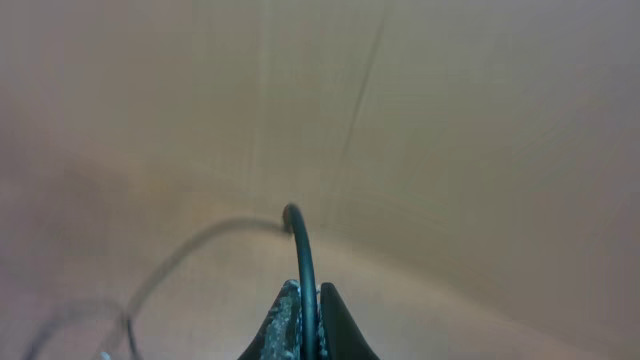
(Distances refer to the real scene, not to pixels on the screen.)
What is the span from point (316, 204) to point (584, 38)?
387mm

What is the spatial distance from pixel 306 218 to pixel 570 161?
37.7cm

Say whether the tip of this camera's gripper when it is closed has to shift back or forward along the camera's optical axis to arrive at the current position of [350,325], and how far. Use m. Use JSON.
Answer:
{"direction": "back", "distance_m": 0.028}

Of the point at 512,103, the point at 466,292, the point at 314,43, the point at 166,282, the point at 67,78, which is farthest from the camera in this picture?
the point at 67,78

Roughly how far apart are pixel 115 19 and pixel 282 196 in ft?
1.20

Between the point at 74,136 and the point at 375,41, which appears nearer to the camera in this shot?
the point at 375,41

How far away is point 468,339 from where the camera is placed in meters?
0.46

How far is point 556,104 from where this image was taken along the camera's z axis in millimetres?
328

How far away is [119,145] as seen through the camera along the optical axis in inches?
25.40

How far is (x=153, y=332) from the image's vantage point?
415mm

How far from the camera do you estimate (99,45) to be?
0.51 m

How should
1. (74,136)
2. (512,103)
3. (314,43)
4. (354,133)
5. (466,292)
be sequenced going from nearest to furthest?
(512,103) → (314,43) → (354,133) → (466,292) → (74,136)

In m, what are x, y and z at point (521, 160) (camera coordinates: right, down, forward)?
(0.238, -0.021, 0.375)

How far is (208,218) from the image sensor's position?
0.56m

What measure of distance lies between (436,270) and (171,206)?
464 millimetres

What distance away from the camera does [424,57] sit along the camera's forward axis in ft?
1.15

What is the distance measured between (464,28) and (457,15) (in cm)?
1.4

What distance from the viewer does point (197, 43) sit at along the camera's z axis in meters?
0.44

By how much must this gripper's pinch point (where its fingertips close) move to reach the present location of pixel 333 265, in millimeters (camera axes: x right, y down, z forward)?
(27, 106, 431)

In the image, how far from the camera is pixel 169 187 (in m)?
0.60

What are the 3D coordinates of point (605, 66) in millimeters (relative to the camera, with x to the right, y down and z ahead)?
(265, -103, 296)

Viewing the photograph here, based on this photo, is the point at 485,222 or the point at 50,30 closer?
the point at 485,222

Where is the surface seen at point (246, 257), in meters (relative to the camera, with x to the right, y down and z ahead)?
(-0.112, 0.125, 0.515)

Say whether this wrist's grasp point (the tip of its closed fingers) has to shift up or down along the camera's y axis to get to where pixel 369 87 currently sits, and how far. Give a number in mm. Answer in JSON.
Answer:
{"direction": "up", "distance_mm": 145}

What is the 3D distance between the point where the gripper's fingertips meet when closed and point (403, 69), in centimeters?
32.7

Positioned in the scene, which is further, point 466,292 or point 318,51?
point 466,292

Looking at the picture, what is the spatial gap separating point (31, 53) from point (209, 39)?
40.5 centimetres
